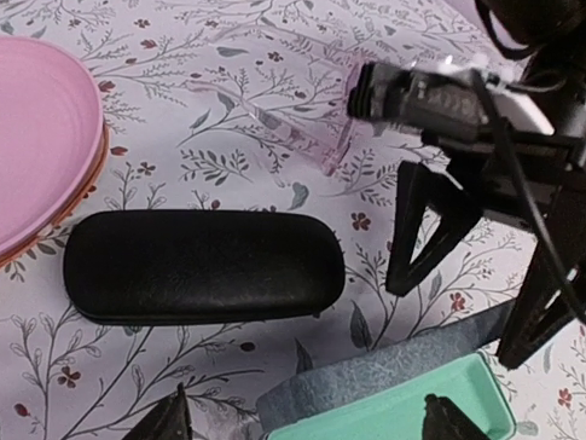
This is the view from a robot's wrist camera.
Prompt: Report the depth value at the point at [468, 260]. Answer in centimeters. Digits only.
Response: 31.5

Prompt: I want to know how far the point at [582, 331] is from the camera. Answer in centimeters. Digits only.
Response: 31.1

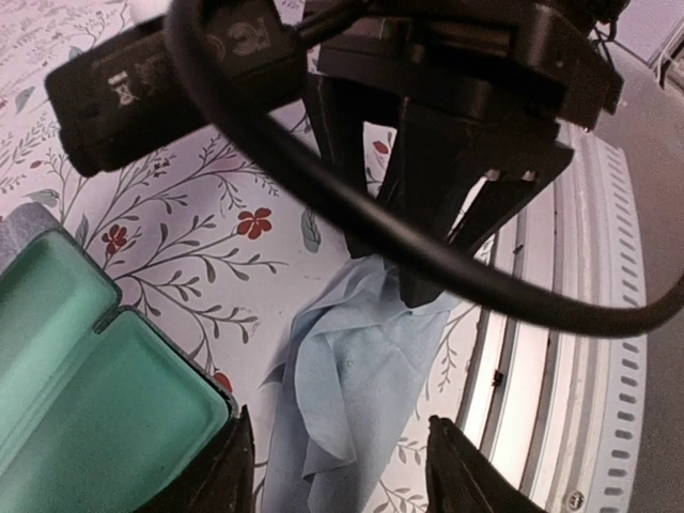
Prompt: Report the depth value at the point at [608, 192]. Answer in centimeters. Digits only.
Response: 22.4

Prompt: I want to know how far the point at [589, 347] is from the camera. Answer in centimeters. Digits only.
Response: 16.7

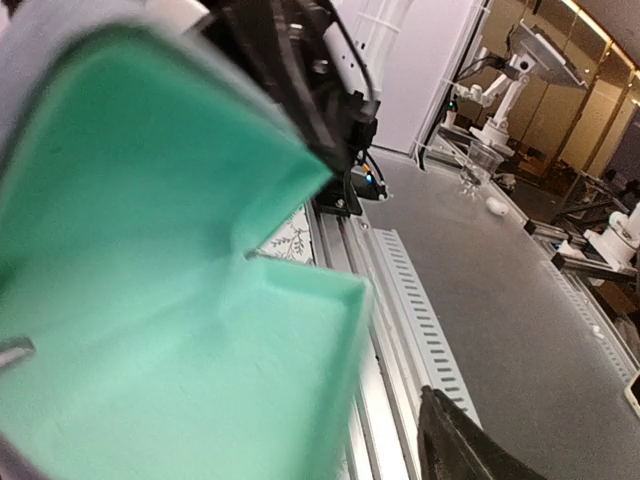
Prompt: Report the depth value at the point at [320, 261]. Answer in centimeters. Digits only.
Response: 37.0

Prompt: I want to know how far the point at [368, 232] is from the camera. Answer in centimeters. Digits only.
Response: 44.1

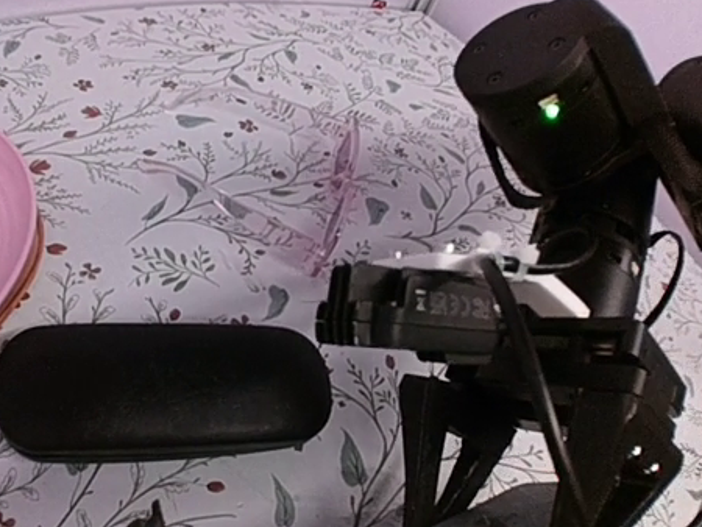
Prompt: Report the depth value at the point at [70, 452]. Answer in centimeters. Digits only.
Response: 19.1

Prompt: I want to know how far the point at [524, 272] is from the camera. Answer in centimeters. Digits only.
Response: 17.7

